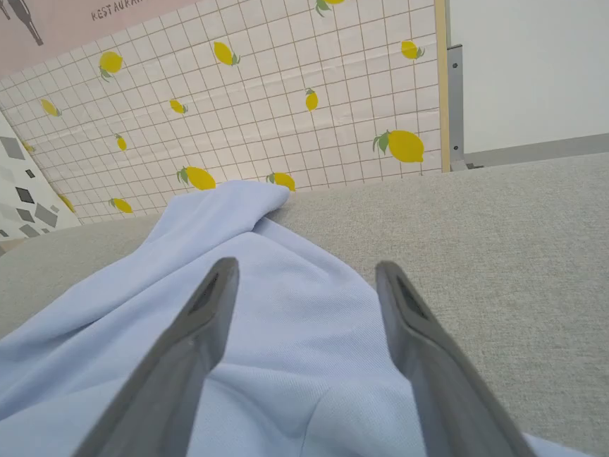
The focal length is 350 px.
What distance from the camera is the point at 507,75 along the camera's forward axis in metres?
0.88

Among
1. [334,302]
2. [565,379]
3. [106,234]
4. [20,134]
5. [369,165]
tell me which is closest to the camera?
[565,379]

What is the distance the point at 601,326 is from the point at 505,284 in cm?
5.2

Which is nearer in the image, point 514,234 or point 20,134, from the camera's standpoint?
point 514,234

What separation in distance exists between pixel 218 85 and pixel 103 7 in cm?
31.5

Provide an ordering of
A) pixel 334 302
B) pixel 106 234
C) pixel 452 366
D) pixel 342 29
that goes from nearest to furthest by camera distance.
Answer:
pixel 452 366, pixel 334 302, pixel 106 234, pixel 342 29

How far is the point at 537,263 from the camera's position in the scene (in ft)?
0.76

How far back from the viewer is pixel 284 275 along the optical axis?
267 mm

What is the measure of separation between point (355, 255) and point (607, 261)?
16.2cm

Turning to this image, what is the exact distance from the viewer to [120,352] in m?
0.24

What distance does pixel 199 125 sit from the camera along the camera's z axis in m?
0.94

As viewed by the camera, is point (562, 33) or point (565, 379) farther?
point (562, 33)

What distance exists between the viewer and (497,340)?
19.0 cm

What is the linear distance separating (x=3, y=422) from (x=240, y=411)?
0.15 m

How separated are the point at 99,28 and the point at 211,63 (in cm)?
29.4

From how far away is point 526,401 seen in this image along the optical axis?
16.1 cm

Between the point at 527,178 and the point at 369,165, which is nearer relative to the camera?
the point at 527,178

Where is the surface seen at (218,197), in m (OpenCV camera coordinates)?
(-0.091, -0.033, 0.368)

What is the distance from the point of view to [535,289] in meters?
0.21

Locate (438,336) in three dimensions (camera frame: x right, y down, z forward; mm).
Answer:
(30, 24, 78)

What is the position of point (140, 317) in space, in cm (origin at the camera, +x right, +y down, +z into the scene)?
(-12.7, 7.0, 26.5)

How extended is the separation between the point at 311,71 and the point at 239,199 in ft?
1.83

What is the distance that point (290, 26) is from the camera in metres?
0.76
